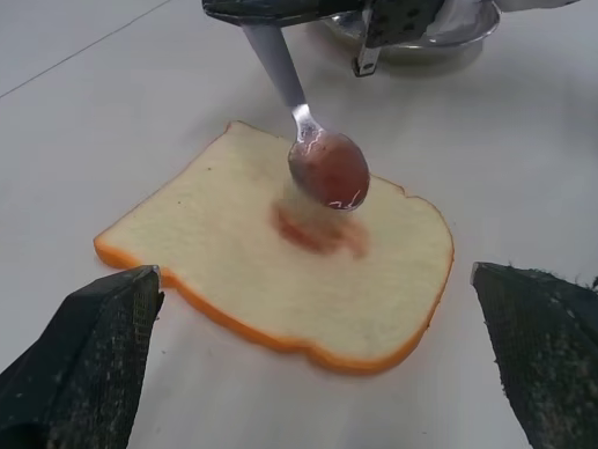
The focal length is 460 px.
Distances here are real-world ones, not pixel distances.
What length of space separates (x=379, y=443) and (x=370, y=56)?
187 millimetres

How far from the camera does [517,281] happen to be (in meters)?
0.086

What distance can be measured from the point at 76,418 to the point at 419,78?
1.042 ft

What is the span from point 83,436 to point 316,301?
0.127m

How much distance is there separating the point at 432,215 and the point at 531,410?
13.7 centimetres

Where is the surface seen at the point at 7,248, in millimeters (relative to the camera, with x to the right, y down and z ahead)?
(-135, 11, 205)

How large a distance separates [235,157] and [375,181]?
0.246ft

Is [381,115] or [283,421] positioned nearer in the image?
[283,421]

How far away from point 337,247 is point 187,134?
0.411ft

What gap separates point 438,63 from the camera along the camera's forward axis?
34.0 centimetres

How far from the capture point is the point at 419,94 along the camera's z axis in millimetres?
312

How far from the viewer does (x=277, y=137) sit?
257 millimetres

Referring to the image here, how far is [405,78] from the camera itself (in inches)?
12.86

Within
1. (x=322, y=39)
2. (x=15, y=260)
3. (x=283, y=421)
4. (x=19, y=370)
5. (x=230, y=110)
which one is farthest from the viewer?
(x=322, y=39)

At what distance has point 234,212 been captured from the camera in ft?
0.722

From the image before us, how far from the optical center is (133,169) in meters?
0.247

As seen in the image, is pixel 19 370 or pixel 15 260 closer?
pixel 19 370

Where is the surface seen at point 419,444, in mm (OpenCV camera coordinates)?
(41, 75, 155)

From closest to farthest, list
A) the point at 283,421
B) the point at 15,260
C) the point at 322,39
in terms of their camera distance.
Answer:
the point at 283,421 < the point at 15,260 < the point at 322,39

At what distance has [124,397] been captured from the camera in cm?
7.7

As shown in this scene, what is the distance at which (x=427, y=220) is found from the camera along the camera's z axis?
21.0 cm

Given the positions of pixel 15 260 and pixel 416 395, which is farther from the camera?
pixel 15 260

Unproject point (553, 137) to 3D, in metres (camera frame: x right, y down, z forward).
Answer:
(0.154, -0.053, 0.286)
